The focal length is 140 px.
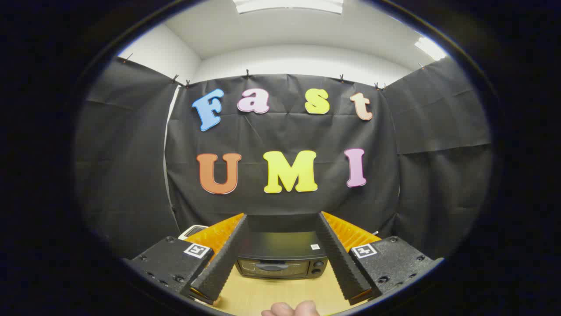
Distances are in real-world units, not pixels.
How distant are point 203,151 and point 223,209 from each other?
0.458 metres

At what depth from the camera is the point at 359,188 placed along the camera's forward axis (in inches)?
35.07

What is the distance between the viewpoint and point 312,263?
0.352m

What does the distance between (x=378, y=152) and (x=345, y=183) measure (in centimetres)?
40.2

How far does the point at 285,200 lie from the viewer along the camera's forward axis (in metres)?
0.856

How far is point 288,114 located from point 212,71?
1.115 meters

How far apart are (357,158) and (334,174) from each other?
0.227 meters

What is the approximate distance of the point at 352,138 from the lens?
3.100 feet

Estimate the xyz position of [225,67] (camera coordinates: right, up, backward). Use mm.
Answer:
(-629, 1140, -1086)

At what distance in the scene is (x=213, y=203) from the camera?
0.796 meters

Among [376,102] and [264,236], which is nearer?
[264,236]

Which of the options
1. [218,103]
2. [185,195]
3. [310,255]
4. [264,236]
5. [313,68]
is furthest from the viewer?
[313,68]

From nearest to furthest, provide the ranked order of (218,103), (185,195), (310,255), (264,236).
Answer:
(310,255), (264,236), (185,195), (218,103)

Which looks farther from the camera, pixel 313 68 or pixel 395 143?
pixel 313 68

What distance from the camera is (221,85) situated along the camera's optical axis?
91.0cm

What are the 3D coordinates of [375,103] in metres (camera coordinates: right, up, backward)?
(0.826, 0.583, -0.977)

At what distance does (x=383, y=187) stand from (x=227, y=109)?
52.91 inches

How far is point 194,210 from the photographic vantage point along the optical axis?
75.5cm

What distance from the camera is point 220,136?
0.868 metres

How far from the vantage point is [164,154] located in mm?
745

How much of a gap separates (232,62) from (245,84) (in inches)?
24.86

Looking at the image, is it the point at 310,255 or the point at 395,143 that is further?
the point at 395,143

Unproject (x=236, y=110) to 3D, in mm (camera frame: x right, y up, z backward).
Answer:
(-343, 403, -901)
